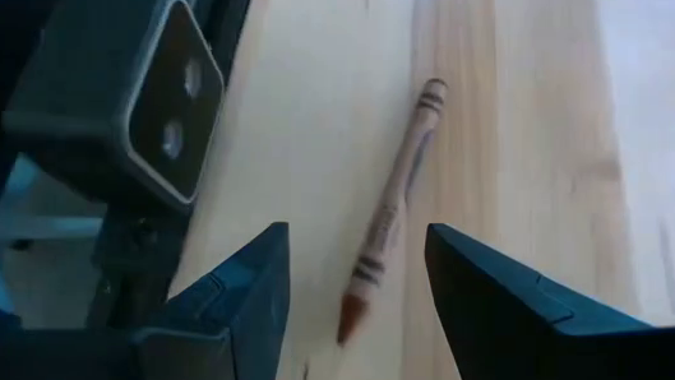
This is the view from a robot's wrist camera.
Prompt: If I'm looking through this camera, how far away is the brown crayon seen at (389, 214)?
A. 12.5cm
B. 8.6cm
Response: A

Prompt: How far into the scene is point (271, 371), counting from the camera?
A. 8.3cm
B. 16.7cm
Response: A

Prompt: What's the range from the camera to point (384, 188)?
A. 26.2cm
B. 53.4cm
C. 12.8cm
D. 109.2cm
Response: C

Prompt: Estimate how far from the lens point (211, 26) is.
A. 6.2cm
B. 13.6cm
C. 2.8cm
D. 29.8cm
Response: B

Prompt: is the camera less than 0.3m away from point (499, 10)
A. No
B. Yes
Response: B

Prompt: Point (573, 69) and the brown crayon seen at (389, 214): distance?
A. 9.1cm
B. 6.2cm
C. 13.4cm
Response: A

